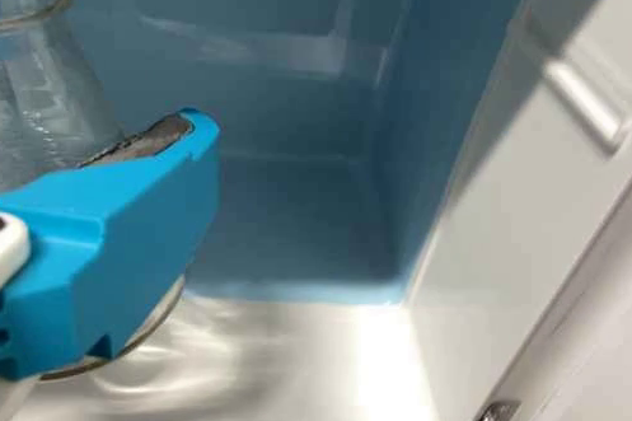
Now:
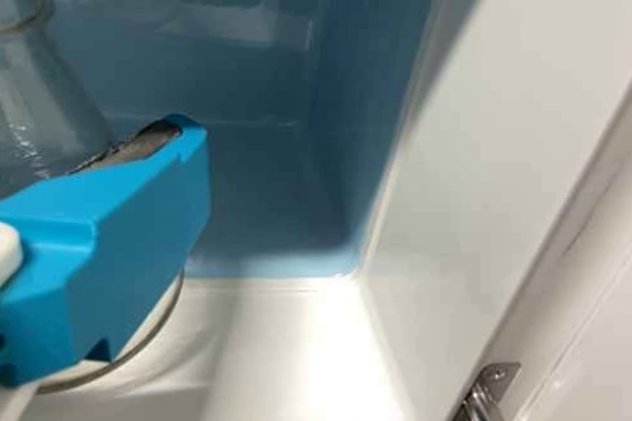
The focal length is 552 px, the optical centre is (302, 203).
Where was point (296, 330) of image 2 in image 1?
[350, 351]
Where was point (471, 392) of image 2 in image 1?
[483, 417]
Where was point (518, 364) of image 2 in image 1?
[519, 401]
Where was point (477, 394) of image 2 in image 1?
[487, 420]
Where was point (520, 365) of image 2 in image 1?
[521, 403]
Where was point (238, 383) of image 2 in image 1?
[303, 389]
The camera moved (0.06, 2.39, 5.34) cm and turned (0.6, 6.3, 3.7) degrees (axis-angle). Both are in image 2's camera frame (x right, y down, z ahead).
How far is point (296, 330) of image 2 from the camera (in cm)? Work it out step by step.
Match in image 1: (350, 351)
Lens distortion: small
Without the rotation = (350, 351) rotated by (-0.6, -6.3, -3.7) degrees = (299, 355)
Disparity in y = 355 − 330 = 25 px
Pixels from centre = 355 − 203 = 152 px
Depth = (focal length × move down − pixels from centre × move ahead) ÷ disparity = (552 × 2.39 − 152 × 5.34) ÷ 25 = (1319.28 − 811.68) ÷ 25 = 507.6 ÷ 25 = 20.3 cm
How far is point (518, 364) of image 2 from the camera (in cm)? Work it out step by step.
Match in image 1: (519, 401)
Lens distortion: small
Without the rotation = (519, 401) rotated by (-0.6, -6.3, -3.7) degrees = (464, 388)
Disparity in x = 464 − 518 = -54 px
Pixels from centre = 464 − 302 = 162 px
Depth = (focal length × move right − pixels from centre × move ahead) ÷ disparity = (552 × 0.06 − 162 × 5.34) ÷ (-54) = (33.12 − 865.08) ÷ (-54) = -831.96 ÷ (-54) = 15.4 cm
